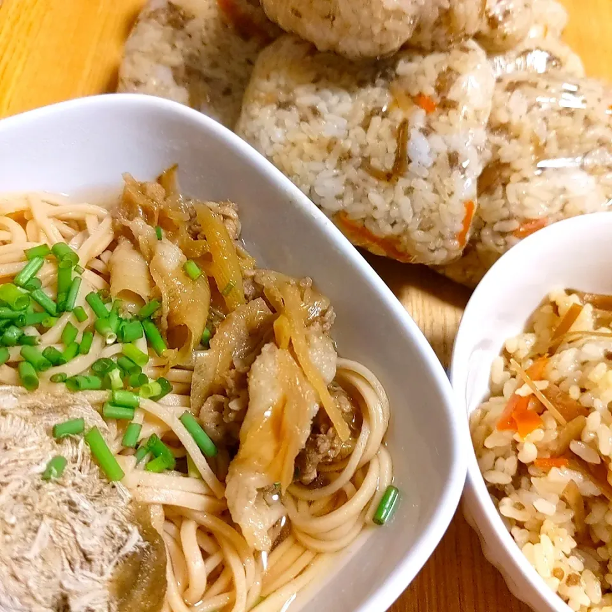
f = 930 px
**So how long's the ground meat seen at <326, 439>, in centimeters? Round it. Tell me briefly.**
3 centimeters or so.

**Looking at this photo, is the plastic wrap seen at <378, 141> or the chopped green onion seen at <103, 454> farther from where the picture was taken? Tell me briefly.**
The plastic wrap lies farther out.

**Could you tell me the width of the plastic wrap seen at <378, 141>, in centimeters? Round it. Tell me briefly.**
My estimate is 8 centimeters.

